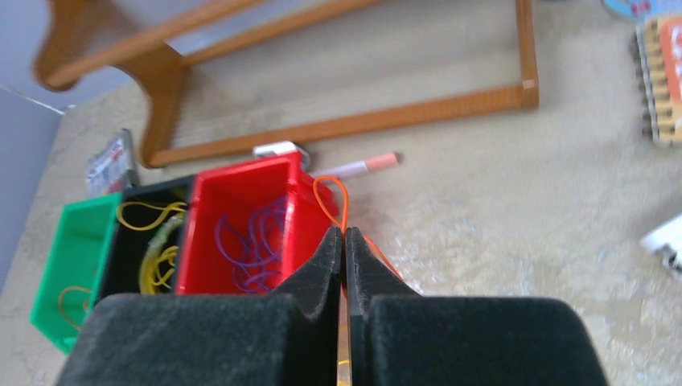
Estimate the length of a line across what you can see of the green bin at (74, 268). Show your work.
Physical size ≈ 17.5 cm
Edges: (52, 341), (96, 198)
Size in pixels = √((96 - 52)² + (341 - 198)²) = 150 px
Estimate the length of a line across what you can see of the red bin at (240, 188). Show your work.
Physical size ≈ 13.0 cm
Edges: (183, 241), (323, 213)
Size in pixels = √((323 - 183)² + (241 - 213)²) = 143 px
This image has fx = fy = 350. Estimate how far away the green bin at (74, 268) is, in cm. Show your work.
Depth = focal length × physical size / size in pixels = 350 × 17.5 / 150 = 40.8 cm
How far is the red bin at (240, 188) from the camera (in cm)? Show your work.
Depth = focal length × physical size / size in pixels = 350 × 13.0 / 143 = 31.8 cm
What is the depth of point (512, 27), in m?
0.33
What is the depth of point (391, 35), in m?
0.39
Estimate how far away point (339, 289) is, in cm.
8.8
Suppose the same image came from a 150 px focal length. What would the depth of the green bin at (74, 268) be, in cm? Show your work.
Depth = focal length × physical size / size in pixels = 150 × 17.5 / 150 = 17.5 cm
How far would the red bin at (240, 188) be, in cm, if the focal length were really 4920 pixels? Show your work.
Depth = focal length × physical size / size in pixels = 4920 × 13.0 / 143 = 447.3 cm
